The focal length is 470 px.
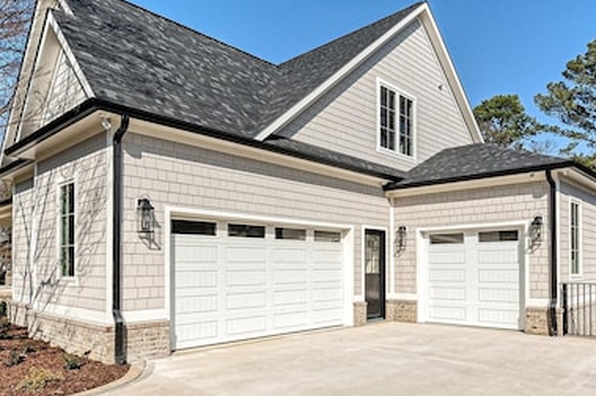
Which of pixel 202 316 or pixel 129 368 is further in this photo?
pixel 202 316

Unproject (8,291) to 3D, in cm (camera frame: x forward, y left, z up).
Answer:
(1532, 890, -294)

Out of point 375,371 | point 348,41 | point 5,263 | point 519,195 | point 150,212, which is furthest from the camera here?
point 5,263

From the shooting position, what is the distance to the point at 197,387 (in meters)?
5.90

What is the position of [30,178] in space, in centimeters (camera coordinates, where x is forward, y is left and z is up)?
(1171, 621, 43)

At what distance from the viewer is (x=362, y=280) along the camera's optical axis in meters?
11.2

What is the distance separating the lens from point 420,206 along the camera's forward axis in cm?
1172

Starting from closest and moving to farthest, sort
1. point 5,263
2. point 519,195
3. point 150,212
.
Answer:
point 150,212
point 519,195
point 5,263

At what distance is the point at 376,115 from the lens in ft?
42.2

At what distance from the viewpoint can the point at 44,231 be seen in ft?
32.5

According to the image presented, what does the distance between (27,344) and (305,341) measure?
499cm

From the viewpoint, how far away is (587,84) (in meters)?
21.6

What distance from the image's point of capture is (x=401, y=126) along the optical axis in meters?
13.7

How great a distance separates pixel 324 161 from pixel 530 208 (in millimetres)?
4564

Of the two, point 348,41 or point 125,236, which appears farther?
point 348,41

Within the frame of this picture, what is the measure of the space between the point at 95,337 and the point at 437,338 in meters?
6.13

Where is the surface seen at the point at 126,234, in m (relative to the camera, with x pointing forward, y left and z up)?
(7.49, 2.60, -0.58)

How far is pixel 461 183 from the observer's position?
10.8m

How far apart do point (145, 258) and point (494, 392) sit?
17.7 feet

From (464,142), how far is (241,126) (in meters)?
9.61

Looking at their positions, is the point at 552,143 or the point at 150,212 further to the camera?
the point at 552,143

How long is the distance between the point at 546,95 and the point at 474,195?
15.9m

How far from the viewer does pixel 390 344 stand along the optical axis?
8.51 metres
